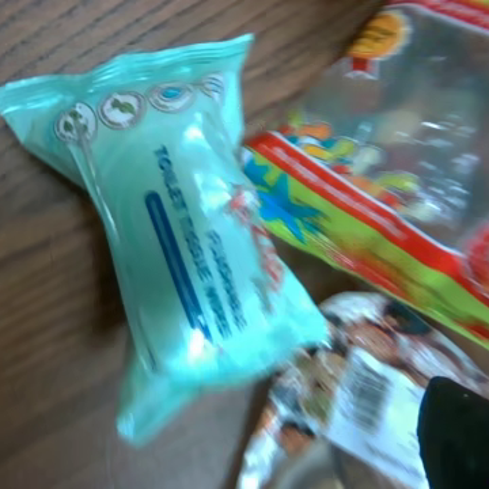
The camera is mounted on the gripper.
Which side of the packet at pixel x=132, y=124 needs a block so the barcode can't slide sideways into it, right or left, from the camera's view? right
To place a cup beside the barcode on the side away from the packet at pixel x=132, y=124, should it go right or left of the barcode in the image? right
